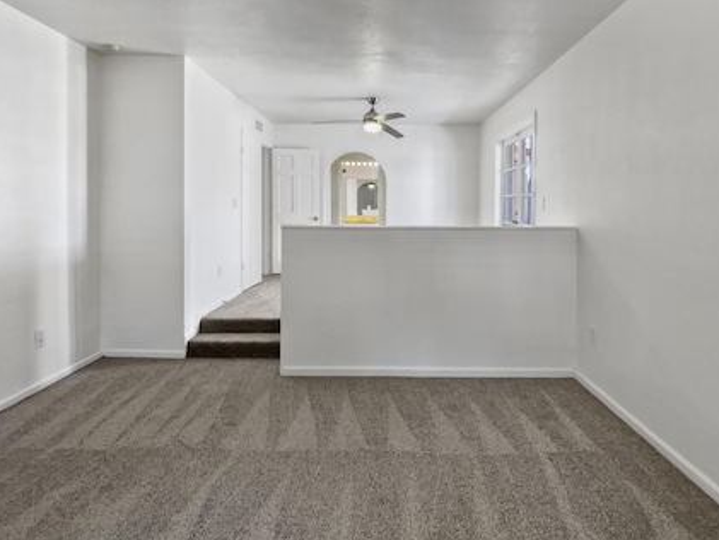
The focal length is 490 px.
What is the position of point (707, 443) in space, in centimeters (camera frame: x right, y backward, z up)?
(157, -219, -78)

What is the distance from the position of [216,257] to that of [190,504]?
10.1 feet

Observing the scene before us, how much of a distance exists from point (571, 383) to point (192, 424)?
8.58 ft

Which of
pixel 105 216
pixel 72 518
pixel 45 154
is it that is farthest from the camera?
pixel 105 216

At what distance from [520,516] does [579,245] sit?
2186 mm

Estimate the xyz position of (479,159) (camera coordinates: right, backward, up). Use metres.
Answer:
(1.78, -7.06, 1.64)

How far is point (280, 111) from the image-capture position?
620cm

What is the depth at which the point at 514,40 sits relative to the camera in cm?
348

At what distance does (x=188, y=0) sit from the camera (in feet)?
9.35

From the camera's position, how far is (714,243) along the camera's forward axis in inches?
83.1

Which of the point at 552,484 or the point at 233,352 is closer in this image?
the point at 552,484

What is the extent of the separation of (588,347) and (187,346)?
320 cm

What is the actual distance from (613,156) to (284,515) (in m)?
2.78

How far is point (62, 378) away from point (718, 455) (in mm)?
4075

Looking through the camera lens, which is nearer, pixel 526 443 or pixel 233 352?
pixel 526 443

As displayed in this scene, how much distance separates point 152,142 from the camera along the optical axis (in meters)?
4.04

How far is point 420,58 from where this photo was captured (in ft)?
12.9

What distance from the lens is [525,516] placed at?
2048mm

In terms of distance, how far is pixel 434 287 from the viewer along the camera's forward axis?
3.72m

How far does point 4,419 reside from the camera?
3.05 m

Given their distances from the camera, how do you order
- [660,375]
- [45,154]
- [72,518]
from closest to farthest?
[72,518], [660,375], [45,154]

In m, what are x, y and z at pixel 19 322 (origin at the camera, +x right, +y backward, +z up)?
(-2.22, -3.31, -0.33)

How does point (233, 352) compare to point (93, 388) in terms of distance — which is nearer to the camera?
point (93, 388)
